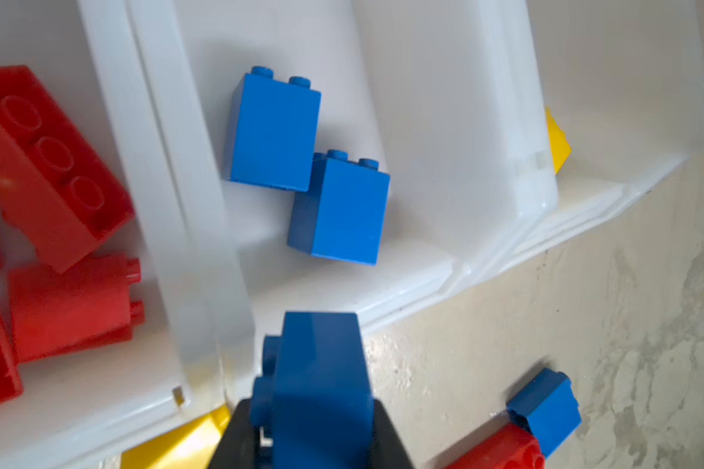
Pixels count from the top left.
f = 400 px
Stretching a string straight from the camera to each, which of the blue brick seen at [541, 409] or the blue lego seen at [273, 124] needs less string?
the blue lego
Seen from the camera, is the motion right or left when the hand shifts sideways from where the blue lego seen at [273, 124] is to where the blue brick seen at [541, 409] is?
right
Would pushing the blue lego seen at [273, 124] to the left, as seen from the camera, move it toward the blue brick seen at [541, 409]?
no
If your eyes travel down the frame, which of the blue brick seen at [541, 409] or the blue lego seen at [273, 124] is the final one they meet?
the blue brick
